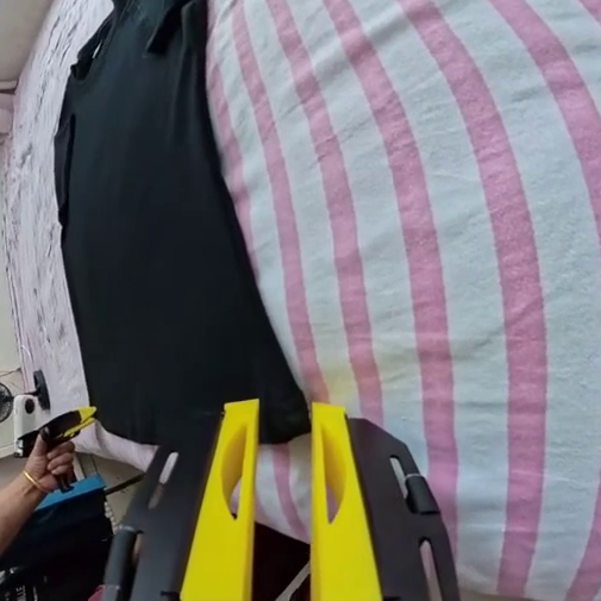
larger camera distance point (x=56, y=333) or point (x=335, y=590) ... point (x=56, y=333)
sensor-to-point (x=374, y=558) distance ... 5.6 cm
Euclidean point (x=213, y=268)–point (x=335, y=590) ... 24.6 cm
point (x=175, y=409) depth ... 32.1 cm
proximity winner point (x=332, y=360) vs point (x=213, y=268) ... point (x=332, y=360)
